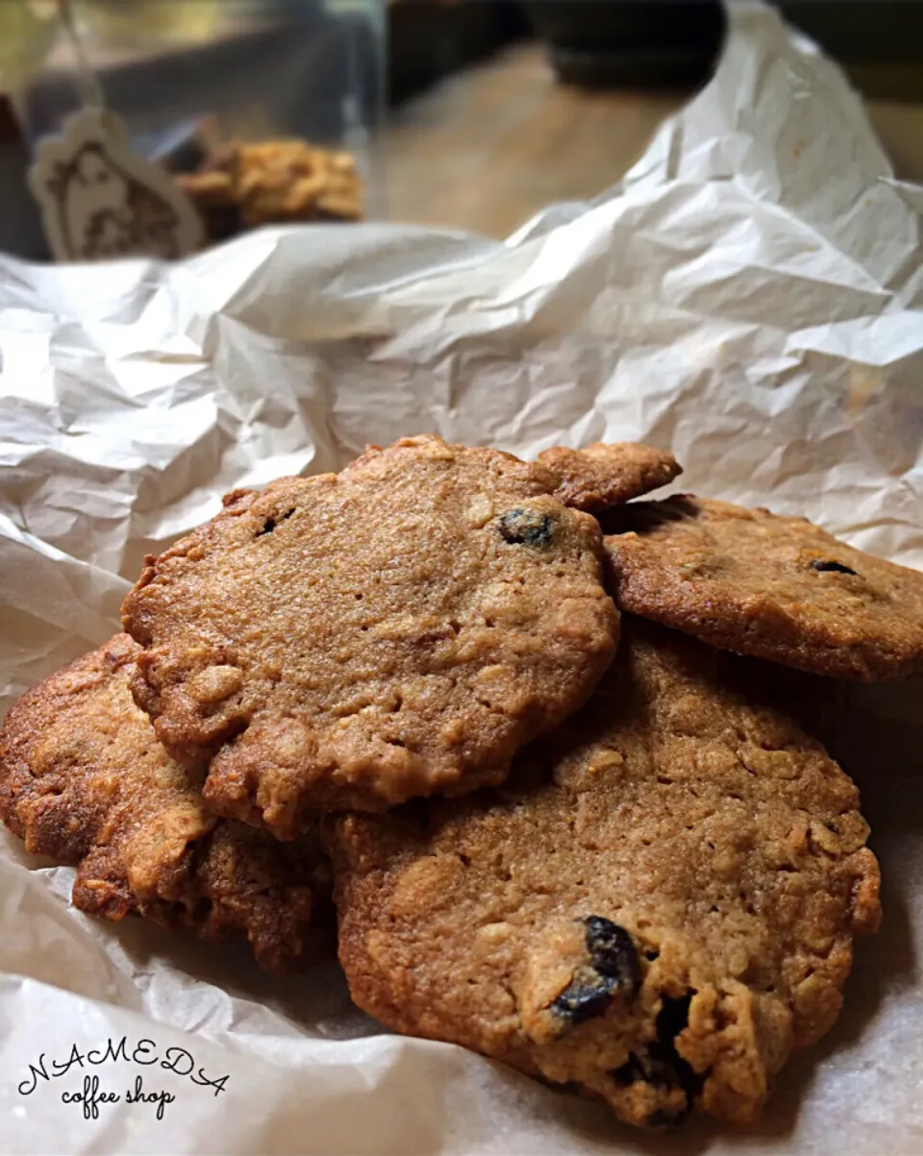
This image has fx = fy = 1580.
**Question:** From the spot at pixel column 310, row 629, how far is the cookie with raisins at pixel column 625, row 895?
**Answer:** 56 mm

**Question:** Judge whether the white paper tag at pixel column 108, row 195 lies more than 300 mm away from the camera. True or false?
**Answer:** true

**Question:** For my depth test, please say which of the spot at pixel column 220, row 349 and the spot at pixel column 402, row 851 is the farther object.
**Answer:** the spot at pixel column 220, row 349

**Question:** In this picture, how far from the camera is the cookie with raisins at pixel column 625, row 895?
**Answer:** 197 mm

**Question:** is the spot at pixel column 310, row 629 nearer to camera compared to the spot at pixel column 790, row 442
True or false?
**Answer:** true

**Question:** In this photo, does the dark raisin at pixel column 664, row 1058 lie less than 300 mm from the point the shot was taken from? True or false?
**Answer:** true

